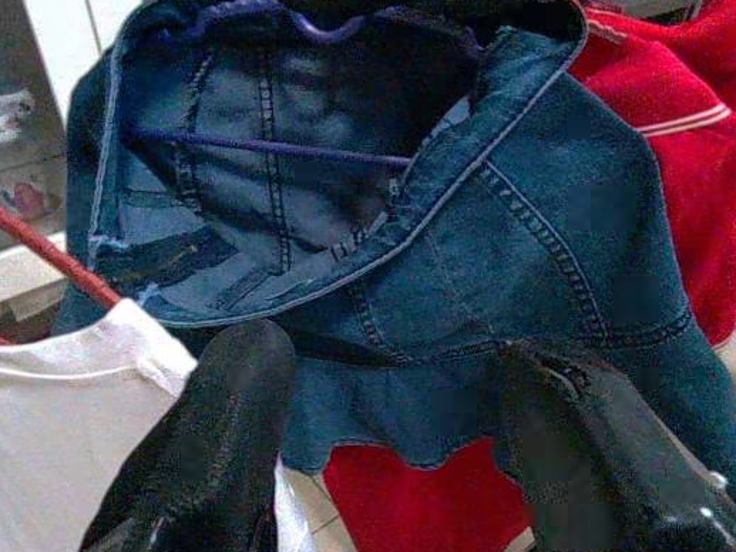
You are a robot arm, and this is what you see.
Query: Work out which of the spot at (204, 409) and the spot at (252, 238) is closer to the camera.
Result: the spot at (204, 409)
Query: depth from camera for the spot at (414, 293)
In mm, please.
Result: about 295 millimeters
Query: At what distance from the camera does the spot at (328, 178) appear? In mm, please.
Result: about 349 millimeters
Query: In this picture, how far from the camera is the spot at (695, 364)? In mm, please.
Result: about 317 millimeters
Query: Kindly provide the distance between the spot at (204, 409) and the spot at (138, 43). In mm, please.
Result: about 315 millimeters
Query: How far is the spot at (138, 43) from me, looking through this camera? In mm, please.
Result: about 327 millimeters
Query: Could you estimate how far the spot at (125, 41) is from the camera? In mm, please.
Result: about 316 millimeters
